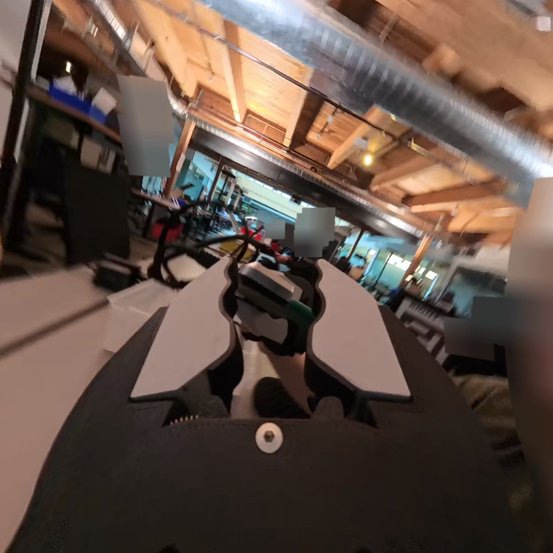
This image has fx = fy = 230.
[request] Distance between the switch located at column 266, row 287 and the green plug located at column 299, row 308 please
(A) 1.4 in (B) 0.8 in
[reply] A
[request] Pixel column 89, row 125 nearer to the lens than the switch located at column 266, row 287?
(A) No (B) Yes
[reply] A
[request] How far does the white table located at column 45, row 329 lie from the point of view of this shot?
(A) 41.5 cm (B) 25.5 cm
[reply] A
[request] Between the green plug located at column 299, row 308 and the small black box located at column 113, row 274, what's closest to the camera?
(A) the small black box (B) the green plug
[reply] B
